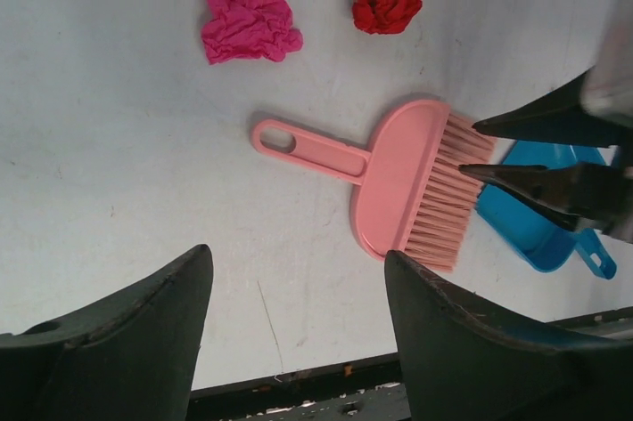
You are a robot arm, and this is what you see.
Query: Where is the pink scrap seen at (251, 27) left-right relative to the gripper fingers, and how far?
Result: Close to 0.9 inches to the left.
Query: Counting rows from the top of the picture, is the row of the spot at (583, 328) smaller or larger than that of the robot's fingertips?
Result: The row number is larger for the spot at (583, 328).
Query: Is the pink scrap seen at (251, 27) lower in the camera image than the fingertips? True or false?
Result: False.
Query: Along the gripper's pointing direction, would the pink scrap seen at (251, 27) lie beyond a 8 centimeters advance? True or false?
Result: True.
